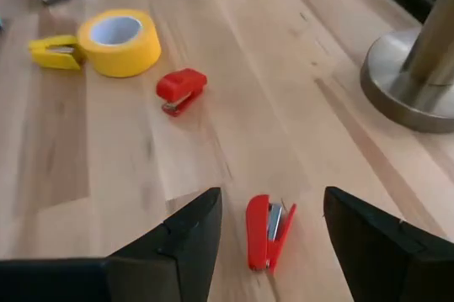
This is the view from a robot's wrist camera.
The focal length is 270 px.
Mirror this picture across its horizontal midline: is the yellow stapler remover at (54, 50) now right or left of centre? Left
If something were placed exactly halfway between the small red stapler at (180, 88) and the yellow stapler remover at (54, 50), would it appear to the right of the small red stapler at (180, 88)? No
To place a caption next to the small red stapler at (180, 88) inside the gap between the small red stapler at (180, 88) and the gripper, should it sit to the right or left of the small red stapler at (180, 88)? Right
